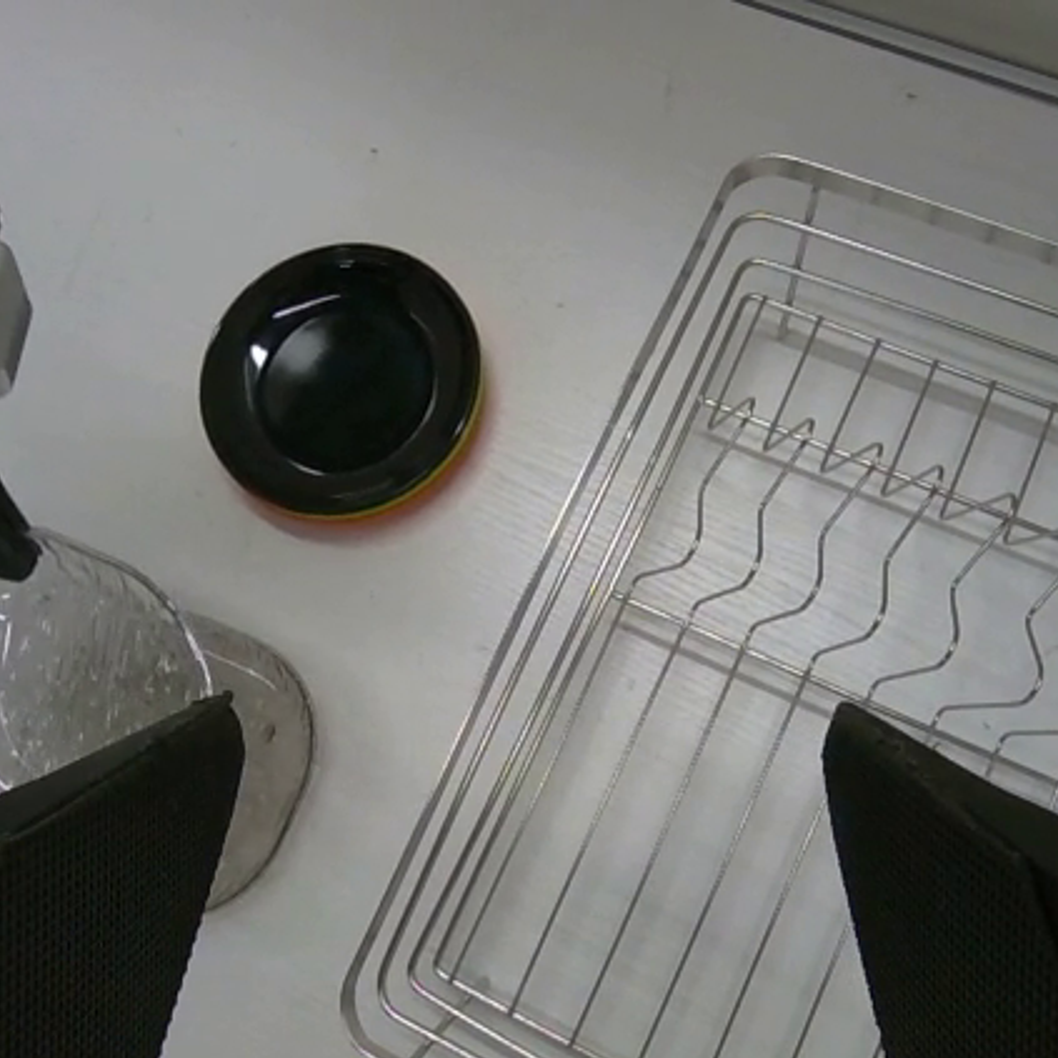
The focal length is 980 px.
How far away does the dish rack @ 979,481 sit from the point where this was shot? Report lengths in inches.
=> 19.1 inches
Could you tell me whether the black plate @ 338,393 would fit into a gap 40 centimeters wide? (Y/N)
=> Y
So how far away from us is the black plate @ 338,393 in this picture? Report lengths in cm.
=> 52.0 centimeters
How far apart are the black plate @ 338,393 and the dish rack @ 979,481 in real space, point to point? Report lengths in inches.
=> 13.1 inches
